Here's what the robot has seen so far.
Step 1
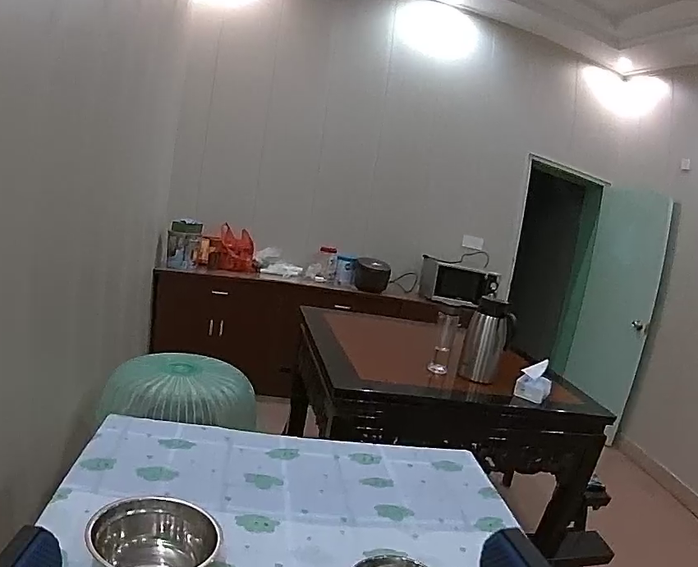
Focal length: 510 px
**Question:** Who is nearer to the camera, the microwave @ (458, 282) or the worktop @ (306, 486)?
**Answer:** The worktop

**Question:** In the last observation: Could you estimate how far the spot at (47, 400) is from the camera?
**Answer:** About 1.24 m

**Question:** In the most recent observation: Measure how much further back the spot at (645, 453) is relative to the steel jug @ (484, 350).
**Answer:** About 1.60 m

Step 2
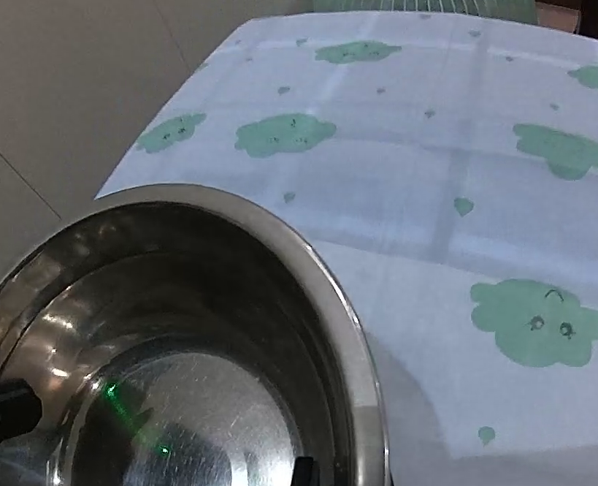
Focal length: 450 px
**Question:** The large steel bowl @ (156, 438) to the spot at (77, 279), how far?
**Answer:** About 0.07 m

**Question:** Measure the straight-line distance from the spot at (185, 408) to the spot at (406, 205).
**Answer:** About 0.16 m

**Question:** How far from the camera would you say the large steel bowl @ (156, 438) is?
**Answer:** About 0.16 m

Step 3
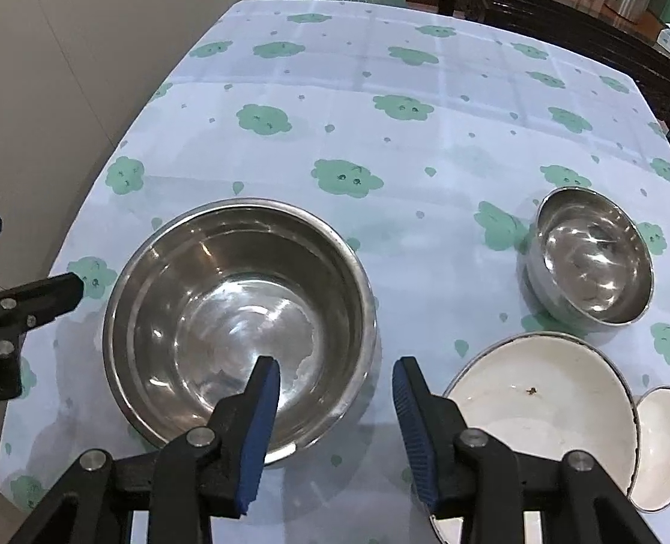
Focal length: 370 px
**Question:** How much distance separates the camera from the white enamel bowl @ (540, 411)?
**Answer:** About 0.25 m

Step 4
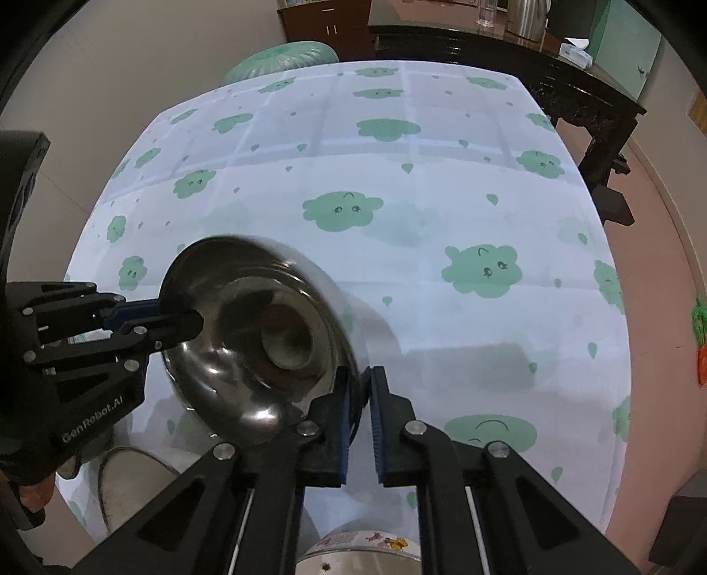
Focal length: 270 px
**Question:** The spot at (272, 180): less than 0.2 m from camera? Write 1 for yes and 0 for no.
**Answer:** 0

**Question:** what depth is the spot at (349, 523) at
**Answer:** About 0.14 m

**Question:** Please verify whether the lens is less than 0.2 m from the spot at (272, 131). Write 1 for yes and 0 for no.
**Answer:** 0

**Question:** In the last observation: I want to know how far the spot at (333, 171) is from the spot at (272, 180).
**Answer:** About 0.06 m

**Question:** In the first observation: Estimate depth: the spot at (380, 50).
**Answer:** About 3.46 m

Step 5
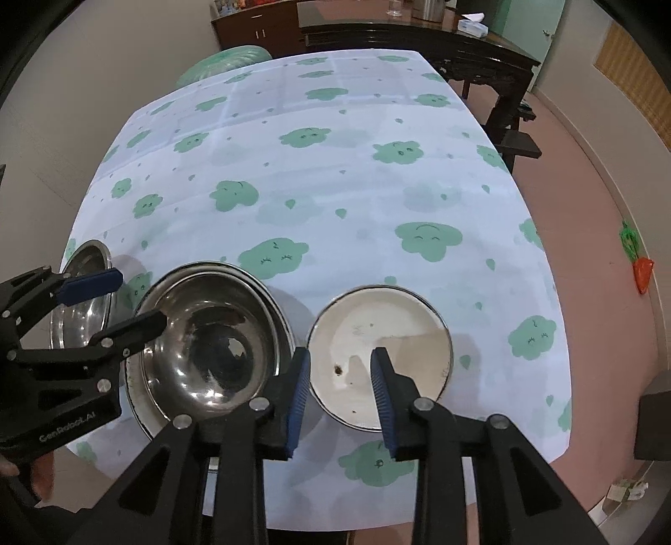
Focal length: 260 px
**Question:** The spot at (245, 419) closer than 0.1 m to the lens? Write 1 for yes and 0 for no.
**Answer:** 1

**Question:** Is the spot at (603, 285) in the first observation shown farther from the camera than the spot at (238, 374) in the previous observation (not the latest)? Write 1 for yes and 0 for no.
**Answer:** 1

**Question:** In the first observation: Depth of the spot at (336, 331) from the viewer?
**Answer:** About 1.86 m

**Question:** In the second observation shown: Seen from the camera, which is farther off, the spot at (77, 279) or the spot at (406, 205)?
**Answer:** The spot at (406, 205)

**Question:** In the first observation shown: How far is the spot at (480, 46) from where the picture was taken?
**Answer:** About 3.63 m

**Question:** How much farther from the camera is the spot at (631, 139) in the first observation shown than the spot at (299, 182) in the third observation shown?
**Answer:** 3.52 m

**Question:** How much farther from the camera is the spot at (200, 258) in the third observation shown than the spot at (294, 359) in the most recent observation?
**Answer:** 0.16 m

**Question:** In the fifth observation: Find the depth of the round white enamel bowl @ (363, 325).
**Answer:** About 0.23 m

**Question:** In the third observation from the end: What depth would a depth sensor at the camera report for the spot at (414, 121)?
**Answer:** About 0.38 m

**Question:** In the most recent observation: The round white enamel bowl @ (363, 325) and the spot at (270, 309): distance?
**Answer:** About 0.09 m

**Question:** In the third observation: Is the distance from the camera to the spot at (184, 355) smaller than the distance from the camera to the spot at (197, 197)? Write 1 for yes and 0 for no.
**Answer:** 1

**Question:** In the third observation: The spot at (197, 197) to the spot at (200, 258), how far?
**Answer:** About 0.09 m

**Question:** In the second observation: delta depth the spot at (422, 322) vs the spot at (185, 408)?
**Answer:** About 0.04 m

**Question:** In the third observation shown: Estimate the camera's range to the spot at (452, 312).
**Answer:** About 0.28 m

